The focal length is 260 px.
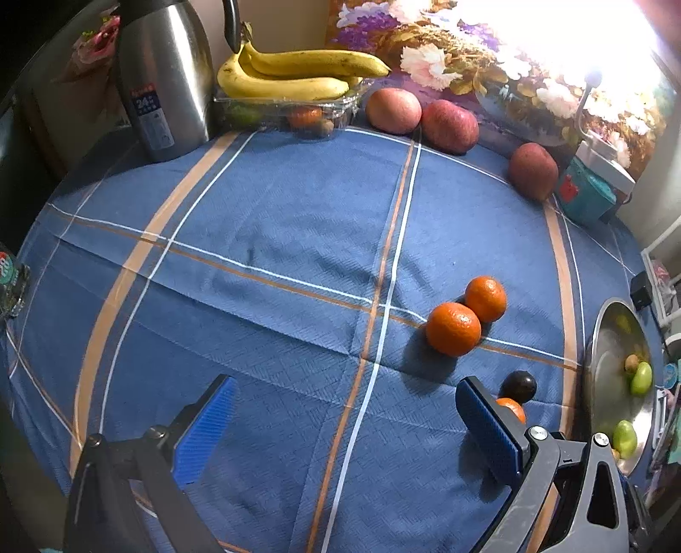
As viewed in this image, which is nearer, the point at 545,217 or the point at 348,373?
the point at 348,373

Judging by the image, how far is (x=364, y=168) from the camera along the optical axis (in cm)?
25.5

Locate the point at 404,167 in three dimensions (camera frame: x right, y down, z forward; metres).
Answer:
(0.068, -0.149, 0.262)

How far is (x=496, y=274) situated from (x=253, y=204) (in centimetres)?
23.8

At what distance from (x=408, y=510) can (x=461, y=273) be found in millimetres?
196

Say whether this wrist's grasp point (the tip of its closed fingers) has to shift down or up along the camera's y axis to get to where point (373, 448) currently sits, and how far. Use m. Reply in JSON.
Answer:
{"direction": "down", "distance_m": 0.064}

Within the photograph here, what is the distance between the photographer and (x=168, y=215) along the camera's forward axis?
8.37 inches

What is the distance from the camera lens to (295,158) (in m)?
0.254

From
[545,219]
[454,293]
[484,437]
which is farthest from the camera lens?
[545,219]

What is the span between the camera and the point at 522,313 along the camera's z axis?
20.3cm

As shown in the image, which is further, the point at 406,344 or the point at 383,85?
the point at 383,85

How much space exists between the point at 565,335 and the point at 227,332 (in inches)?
12.44

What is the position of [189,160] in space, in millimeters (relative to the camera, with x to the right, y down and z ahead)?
(-194, -173, 249)

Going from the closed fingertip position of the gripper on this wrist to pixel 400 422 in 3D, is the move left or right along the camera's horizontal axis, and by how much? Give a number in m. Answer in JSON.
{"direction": "right", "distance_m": 0.039}

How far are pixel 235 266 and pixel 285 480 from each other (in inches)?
6.46

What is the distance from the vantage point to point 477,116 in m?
0.281

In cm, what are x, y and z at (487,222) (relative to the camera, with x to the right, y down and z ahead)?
(15.3, -8.2, 24.2)

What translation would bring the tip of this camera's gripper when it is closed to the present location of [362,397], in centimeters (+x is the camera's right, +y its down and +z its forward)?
(1.2, 3.1, 3.6)

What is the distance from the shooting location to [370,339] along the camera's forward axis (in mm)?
182

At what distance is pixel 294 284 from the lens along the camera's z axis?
0.195 m

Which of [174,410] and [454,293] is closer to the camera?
[174,410]

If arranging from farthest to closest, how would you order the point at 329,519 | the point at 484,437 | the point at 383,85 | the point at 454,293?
the point at 383,85 > the point at 454,293 > the point at 329,519 > the point at 484,437

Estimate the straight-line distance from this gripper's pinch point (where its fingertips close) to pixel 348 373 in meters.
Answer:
0.045

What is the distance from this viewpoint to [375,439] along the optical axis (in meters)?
0.156

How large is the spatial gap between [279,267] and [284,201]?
0.072m

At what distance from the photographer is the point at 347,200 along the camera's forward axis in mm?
233

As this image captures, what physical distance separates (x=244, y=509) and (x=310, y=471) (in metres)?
0.057
